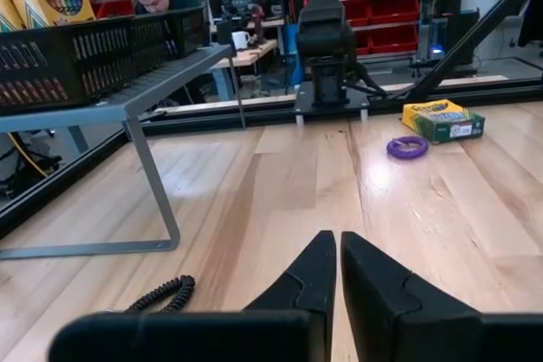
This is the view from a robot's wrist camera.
> For the next grasp on the black coil located at (178, 287), shift left or shift right?
left
> Am I supposed to move up or down in my camera frame to point at the black coil located at (178, 287)?
down
> Going 8 inches along the direction the fingers point: short of the black coil located at (178, 287) still?
nope
